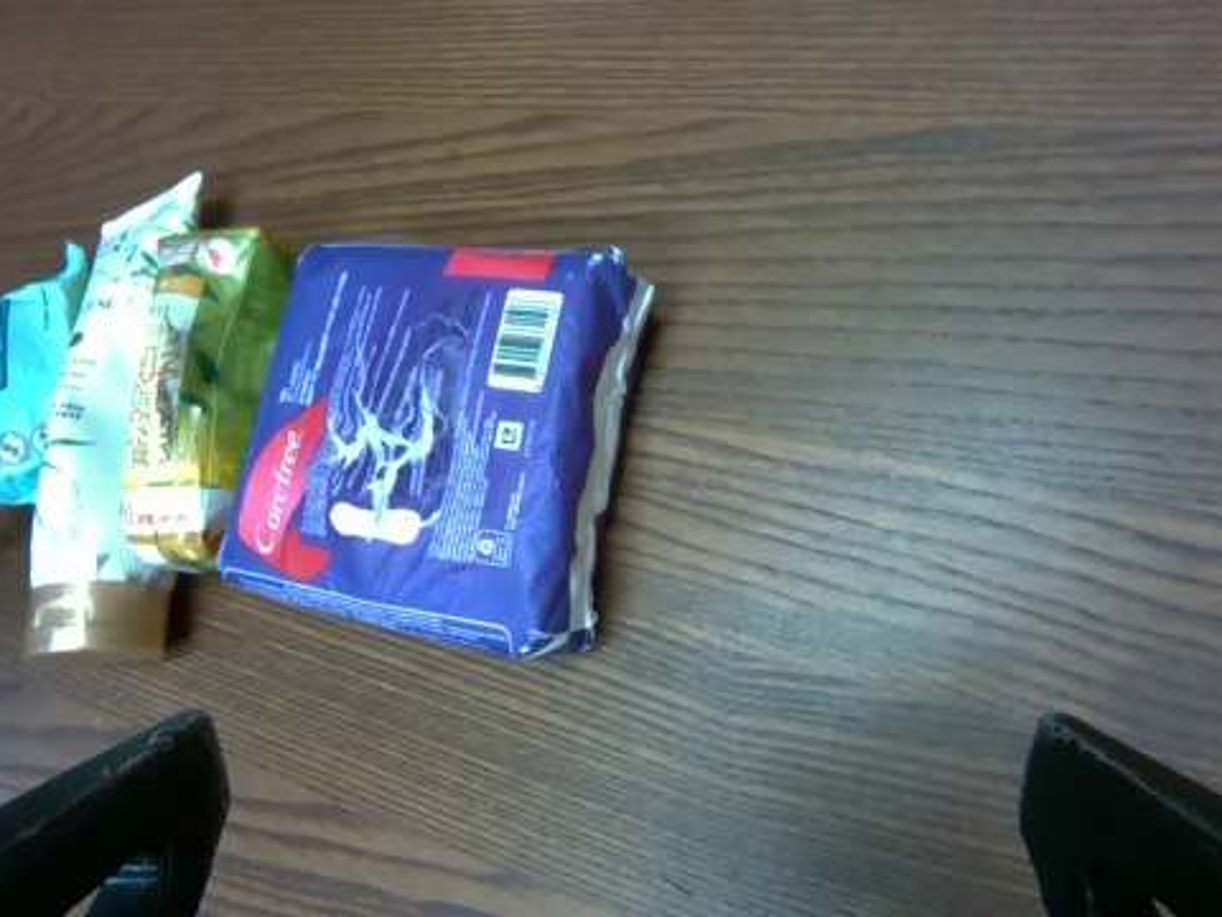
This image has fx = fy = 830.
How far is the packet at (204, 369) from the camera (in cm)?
31.9
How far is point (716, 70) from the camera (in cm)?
31.9
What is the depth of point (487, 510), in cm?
24.9
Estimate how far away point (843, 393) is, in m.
0.277
